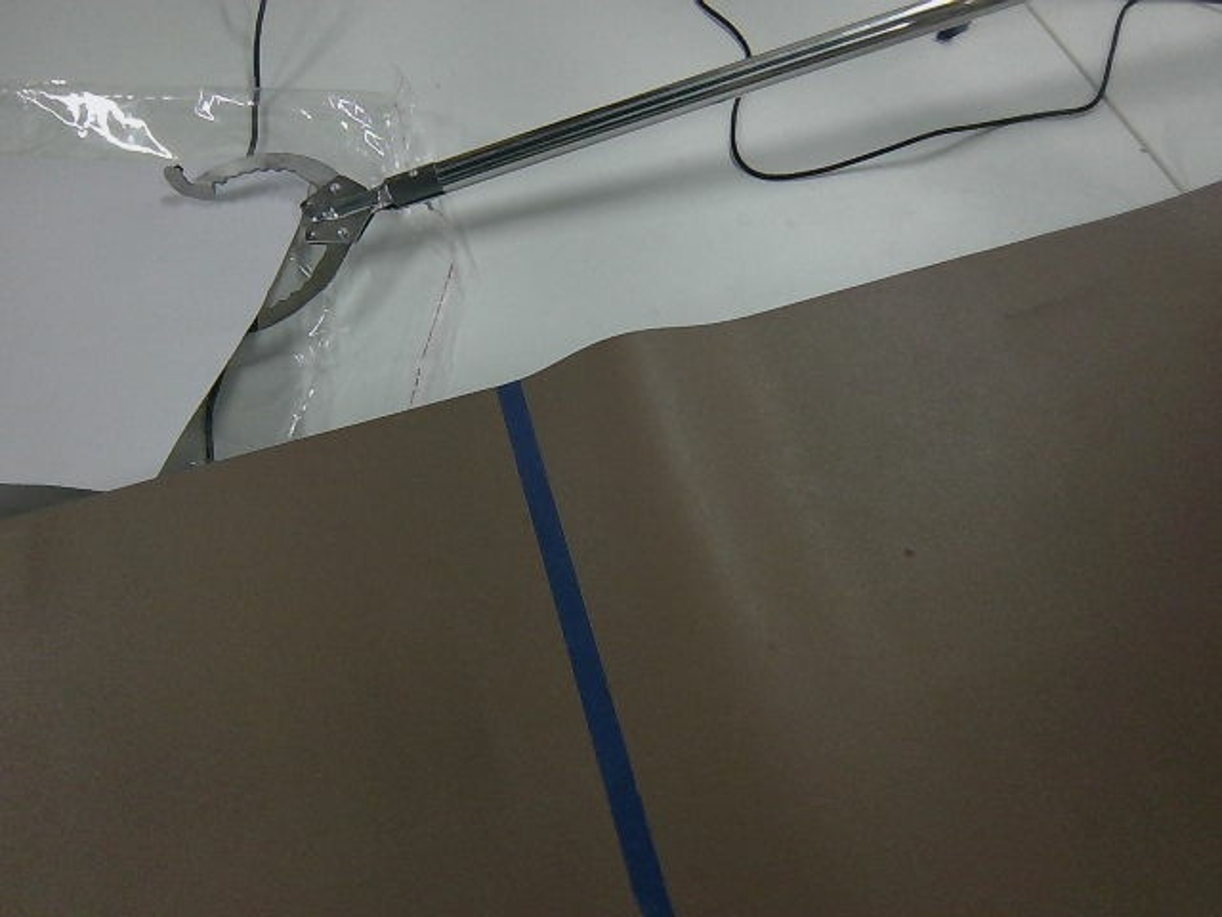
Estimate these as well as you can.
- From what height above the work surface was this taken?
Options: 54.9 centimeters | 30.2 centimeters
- 30.2 centimeters
